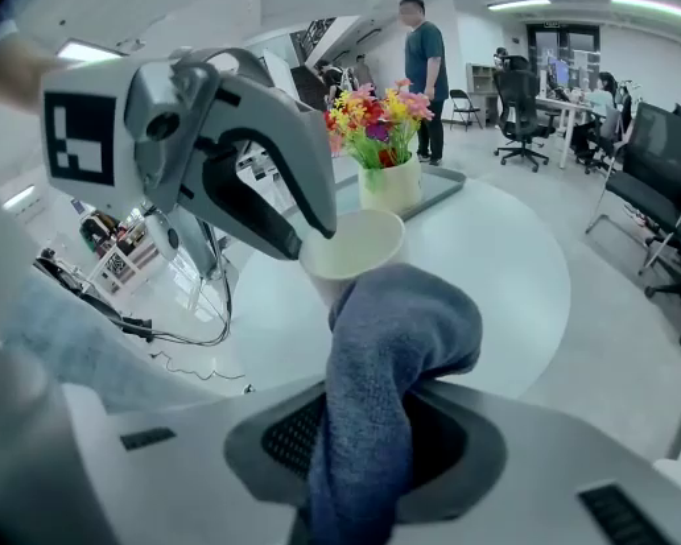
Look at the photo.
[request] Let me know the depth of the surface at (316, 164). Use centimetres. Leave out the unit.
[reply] 10.7
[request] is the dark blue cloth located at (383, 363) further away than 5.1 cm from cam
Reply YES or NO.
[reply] YES
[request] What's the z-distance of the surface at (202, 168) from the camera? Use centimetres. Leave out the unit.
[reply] 10.1
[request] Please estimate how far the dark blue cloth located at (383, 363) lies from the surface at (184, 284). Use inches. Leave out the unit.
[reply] 96.3
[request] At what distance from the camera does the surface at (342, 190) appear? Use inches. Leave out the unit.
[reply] 17.1
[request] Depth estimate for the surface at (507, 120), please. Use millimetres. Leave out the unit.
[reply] 1251
